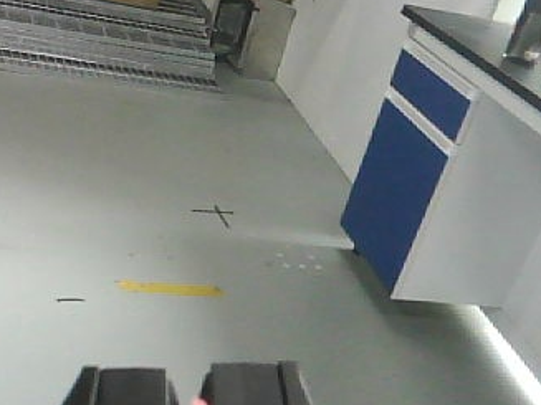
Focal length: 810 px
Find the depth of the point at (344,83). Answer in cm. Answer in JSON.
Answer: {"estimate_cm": 316.8}
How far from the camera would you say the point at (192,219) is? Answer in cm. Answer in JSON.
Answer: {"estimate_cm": 241.8}
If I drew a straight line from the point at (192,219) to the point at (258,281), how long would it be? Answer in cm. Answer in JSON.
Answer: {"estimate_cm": 33.3}
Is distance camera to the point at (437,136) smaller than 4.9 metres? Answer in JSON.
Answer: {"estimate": true}
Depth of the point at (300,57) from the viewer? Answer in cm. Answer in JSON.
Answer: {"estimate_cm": 360.3}
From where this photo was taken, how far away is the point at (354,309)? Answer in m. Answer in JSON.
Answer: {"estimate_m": 2.230}
